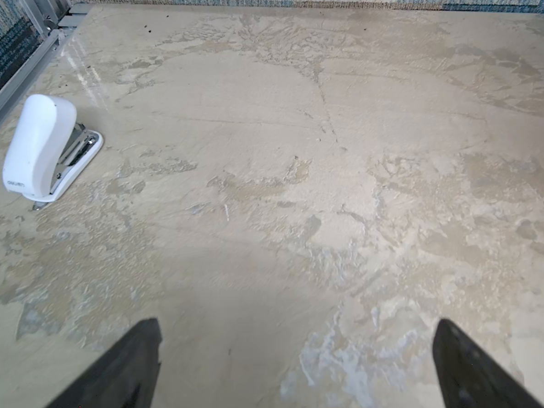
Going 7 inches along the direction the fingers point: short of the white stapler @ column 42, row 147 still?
no
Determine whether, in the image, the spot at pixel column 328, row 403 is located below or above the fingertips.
below
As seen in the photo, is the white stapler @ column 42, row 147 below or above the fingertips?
above
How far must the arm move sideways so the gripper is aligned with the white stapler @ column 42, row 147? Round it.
left by 15 centimetres
